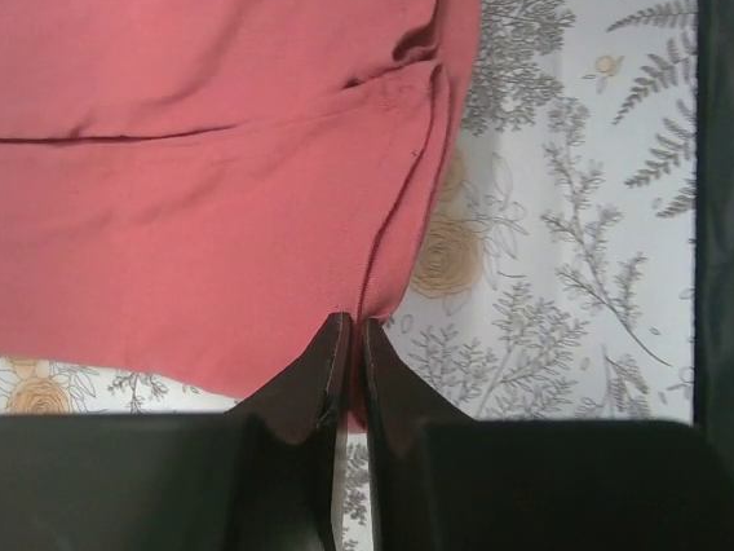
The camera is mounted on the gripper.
Question: Is point 680,505 nearer the camera than point 591,353, or is it the reverse?
(A) point 591,353
(B) point 680,505
Answer: (B) point 680,505

Question: How far away from the viewer does point 200,311 sit?
(A) 2.8 cm
(B) 11.9 cm
(C) 5.8 cm
(D) 24.5 cm
Answer: (D) 24.5 cm

Question: please estimate depth for point 531,261
(A) 16.4 cm
(B) 23.9 cm
(C) 34.7 cm
(D) 11.3 cm
Answer: (B) 23.9 cm

